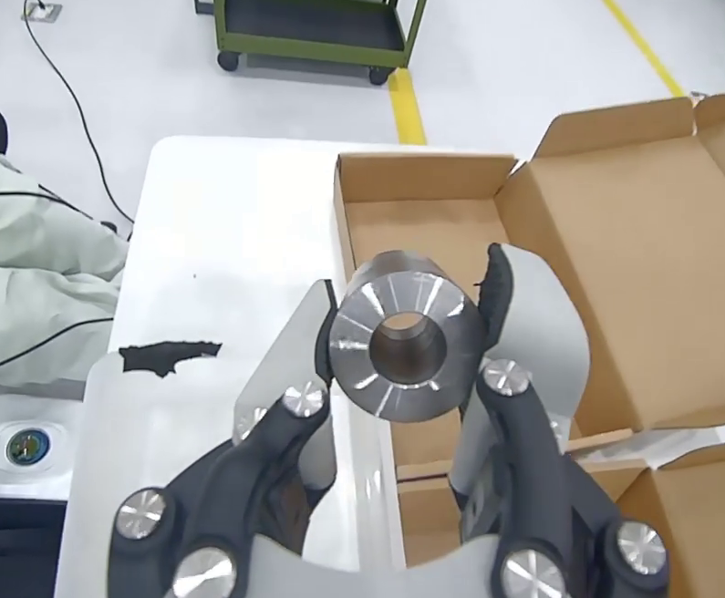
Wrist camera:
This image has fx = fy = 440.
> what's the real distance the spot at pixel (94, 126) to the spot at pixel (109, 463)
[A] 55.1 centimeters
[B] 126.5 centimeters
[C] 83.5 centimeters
B
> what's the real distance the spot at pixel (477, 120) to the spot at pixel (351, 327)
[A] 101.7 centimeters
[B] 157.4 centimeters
B
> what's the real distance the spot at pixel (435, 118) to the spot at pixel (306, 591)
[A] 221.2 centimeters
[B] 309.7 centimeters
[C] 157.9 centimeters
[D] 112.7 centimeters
C
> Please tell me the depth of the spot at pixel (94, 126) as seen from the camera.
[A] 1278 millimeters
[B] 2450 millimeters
A
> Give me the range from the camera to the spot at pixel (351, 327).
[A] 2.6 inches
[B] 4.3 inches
B
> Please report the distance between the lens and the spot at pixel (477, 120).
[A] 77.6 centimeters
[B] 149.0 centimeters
B
